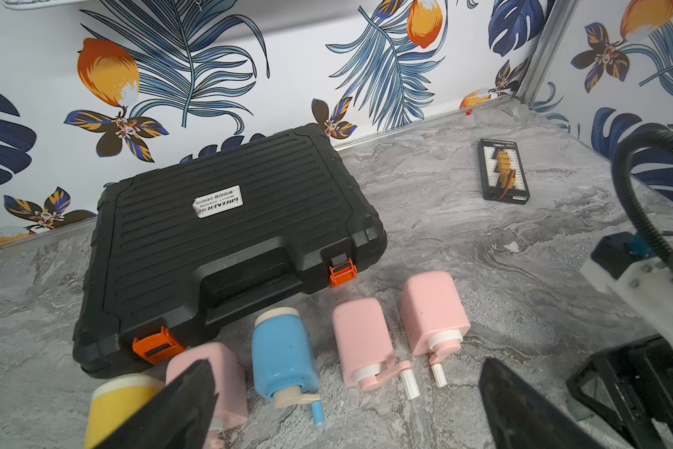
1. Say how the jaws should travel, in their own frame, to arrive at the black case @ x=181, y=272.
19.6 cm left; 11.2 cm down; 20.2 cm forward
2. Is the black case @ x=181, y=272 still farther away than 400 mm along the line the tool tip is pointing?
no
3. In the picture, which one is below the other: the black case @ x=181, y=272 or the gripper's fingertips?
the gripper's fingertips
